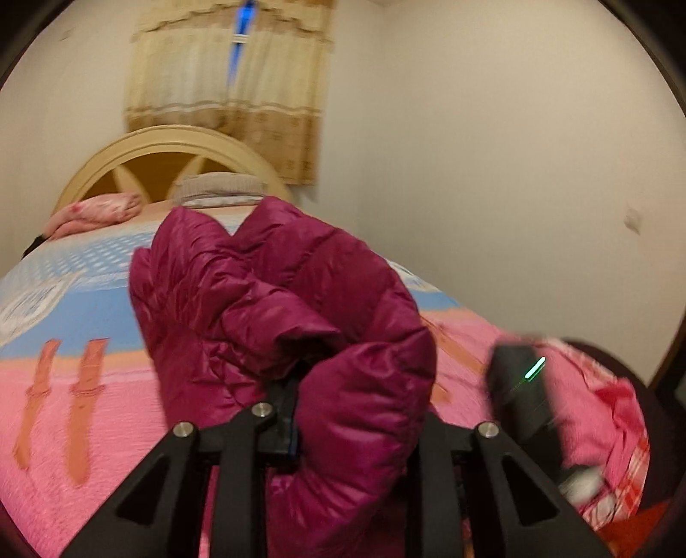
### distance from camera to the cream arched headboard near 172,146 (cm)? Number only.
129

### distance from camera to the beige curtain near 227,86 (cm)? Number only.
125

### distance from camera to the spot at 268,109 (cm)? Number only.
149

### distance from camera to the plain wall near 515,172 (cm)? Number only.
102

